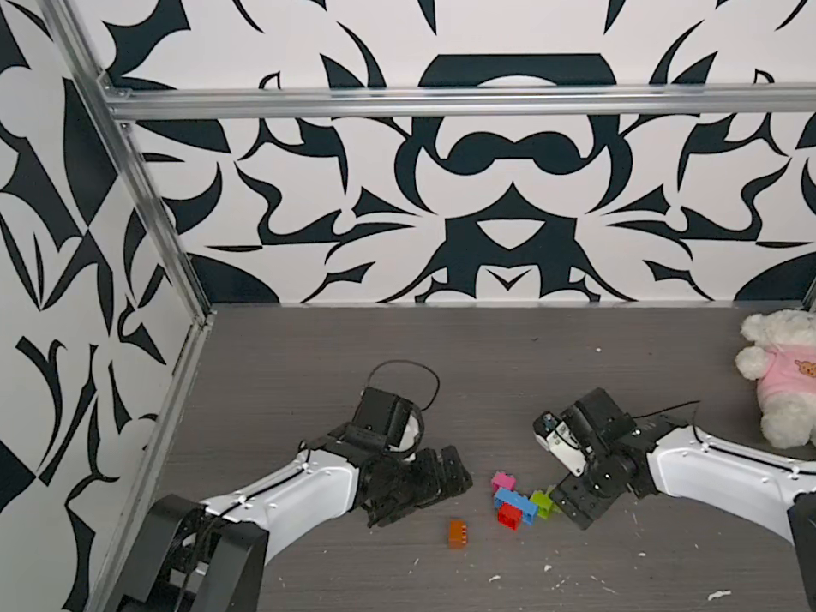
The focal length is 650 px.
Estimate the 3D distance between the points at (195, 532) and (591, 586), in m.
0.567
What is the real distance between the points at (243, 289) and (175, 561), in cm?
80.4
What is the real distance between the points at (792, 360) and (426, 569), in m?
0.649
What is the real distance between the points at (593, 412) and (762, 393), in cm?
41.6
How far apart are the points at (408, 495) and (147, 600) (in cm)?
37.3
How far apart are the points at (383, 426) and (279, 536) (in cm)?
22.2
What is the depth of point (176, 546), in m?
0.510
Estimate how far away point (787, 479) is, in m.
0.543
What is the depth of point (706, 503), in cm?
63.0
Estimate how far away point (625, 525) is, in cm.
95.0
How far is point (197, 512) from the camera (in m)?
0.499
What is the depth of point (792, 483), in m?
0.541
